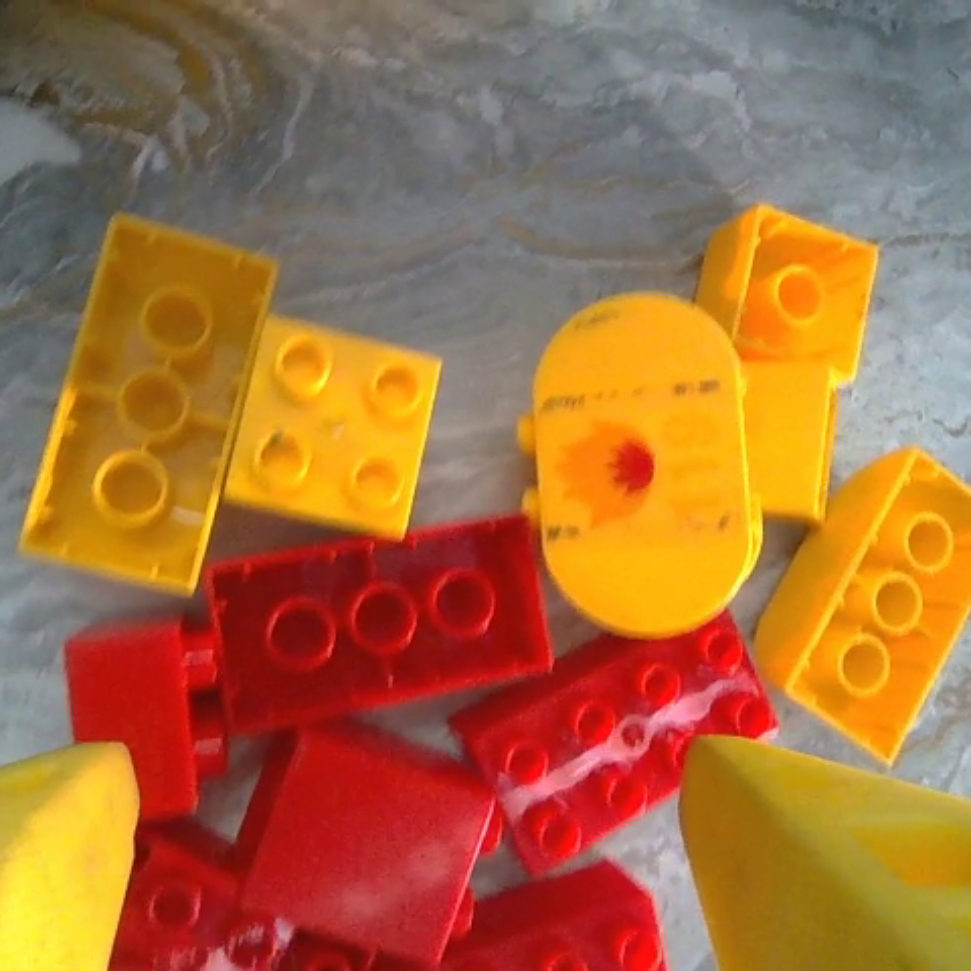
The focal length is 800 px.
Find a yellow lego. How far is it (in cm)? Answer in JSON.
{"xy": [148, 409], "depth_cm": 14.8}
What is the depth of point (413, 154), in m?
0.18
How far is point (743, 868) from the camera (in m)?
0.08
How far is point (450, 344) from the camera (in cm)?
18.0
